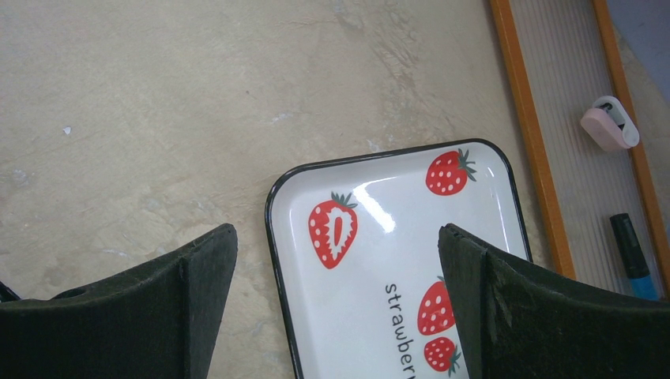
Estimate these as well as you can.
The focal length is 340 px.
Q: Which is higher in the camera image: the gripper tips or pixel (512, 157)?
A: Pixel (512, 157).
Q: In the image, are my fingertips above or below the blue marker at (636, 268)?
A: Above.
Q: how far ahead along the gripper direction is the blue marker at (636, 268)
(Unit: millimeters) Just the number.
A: 95
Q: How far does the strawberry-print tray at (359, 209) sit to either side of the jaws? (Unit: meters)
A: right by 0.018
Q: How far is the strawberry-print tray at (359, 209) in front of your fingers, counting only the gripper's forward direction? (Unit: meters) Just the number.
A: 0.108
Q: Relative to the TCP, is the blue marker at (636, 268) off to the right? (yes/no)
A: Yes.
